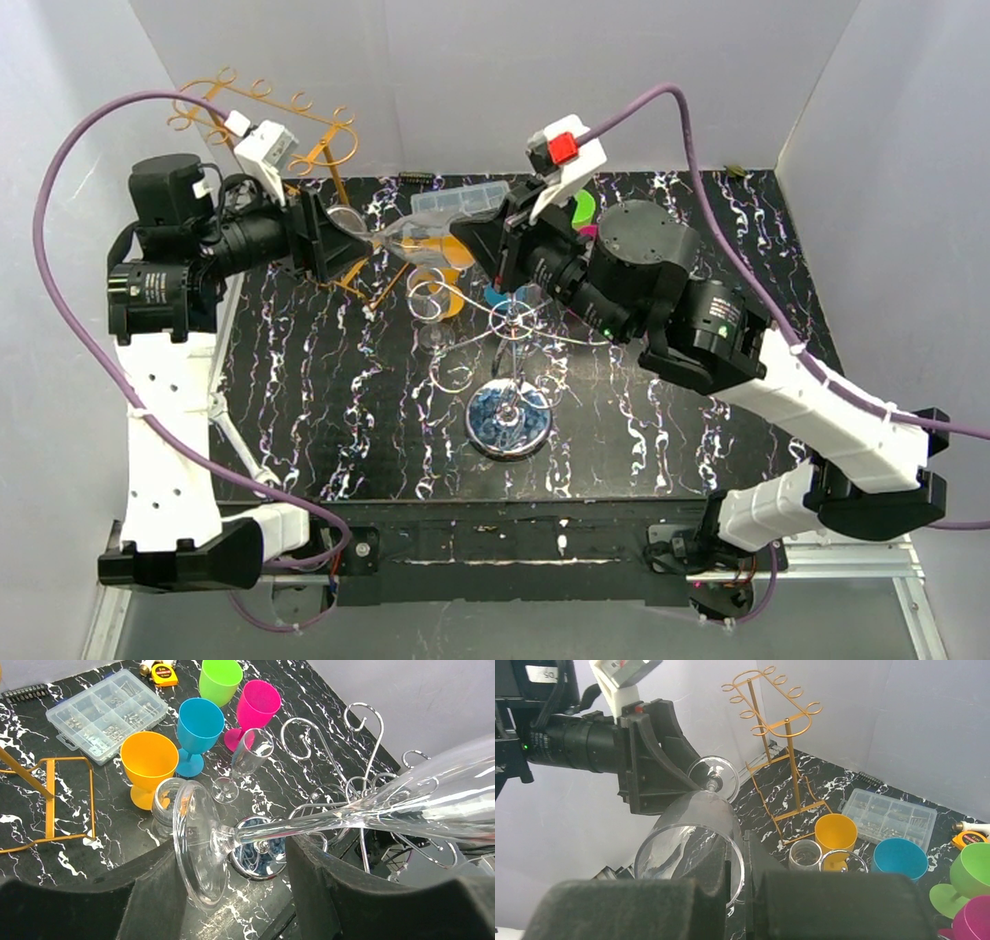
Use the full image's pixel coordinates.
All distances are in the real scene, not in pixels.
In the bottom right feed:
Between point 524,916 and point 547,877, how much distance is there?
11.7cm

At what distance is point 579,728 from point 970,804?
816 mm

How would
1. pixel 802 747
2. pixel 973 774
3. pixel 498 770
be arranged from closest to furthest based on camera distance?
pixel 498 770 → pixel 973 774 → pixel 802 747

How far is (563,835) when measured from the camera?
63.0 cm

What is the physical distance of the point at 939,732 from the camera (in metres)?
0.56

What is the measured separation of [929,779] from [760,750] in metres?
0.58

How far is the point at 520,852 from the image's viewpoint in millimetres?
579

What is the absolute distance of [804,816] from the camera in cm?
74.0

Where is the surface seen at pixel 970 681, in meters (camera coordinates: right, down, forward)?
(0.430, -0.228, 0.475)

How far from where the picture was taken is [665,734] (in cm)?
30.1

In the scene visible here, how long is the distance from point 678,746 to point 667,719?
3.2 centimetres

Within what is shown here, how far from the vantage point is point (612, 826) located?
0.72 m

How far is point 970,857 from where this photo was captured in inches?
17.05

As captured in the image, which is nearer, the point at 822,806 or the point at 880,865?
the point at 880,865

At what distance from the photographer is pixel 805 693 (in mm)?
756

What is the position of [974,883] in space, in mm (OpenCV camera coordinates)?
(369, 128, 399)
